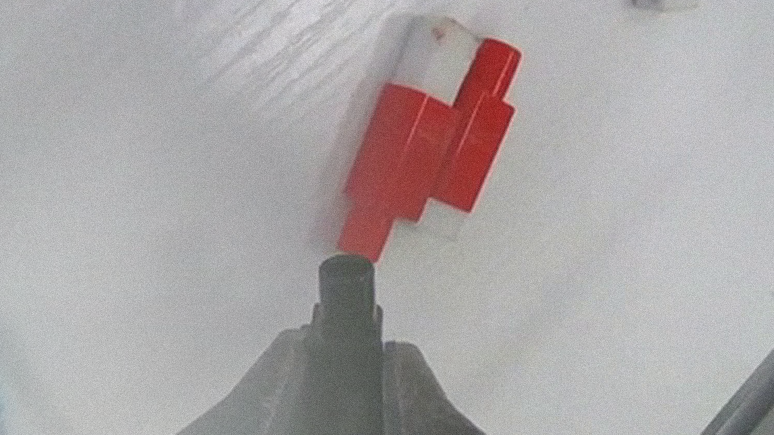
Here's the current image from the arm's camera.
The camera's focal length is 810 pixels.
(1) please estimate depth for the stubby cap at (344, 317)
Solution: 13.5 centimeters
